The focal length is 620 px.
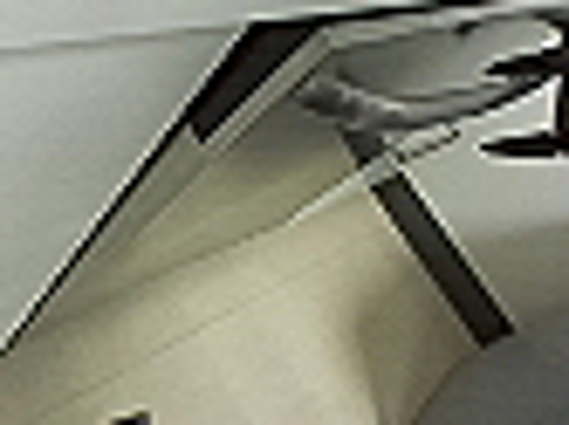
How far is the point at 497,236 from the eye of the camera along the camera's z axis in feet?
5.145

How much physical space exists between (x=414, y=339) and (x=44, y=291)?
1.058 m

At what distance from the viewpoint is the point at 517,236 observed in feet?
5.047

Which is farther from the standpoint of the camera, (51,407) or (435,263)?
(435,263)

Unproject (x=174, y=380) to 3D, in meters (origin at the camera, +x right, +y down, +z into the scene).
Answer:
(-0.200, 0.303, 1.134)

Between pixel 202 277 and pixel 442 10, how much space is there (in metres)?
0.888

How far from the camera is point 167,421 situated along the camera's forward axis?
1090mm

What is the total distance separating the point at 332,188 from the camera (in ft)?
4.050

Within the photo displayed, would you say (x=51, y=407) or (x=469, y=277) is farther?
(x=469, y=277)

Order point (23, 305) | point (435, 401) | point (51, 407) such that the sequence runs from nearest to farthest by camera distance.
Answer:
point (23, 305), point (51, 407), point (435, 401)

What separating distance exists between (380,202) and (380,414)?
1.926 ft

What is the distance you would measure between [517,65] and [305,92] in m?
0.307

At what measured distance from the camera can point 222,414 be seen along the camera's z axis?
1.157 meters

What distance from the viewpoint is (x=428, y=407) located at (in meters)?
1.429

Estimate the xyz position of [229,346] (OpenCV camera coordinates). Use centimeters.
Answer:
(-11.0, 26.3, 124.0)

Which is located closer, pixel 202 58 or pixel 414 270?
pixel 202 58

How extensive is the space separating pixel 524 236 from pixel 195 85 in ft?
4.233

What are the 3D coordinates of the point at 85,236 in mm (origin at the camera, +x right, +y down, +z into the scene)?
(-199, 24, 611)

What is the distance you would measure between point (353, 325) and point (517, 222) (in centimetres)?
46.6

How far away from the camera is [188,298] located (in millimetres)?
1236

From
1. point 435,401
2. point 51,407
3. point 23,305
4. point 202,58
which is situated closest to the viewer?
point 202,58

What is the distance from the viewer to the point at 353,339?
1441 mm

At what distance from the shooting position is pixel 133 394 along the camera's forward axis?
107.5 centimetres
